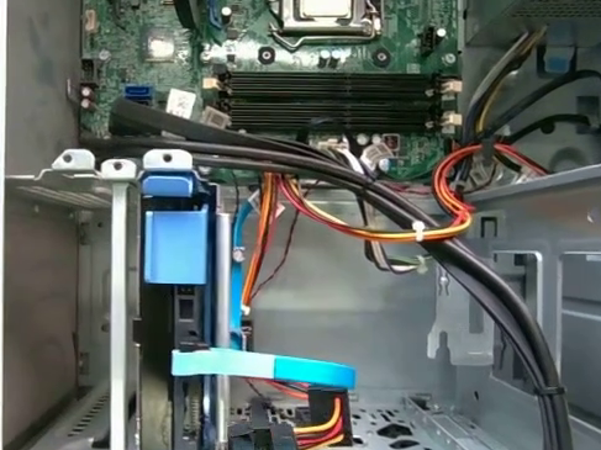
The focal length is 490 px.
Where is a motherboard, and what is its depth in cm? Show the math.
Location: (323, 47)
Edges: (83, 64), (458, 64)
Size in pixels = 458 - 83 = 375 px
Physical size ~ 24.3 cm
Distance from the camera = focal length * physical size / size in pixels = 490 * 24.3 / 375 = 31.8 cm
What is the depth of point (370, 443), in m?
0.267
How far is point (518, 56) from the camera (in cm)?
30.2
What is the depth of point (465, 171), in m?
0.303
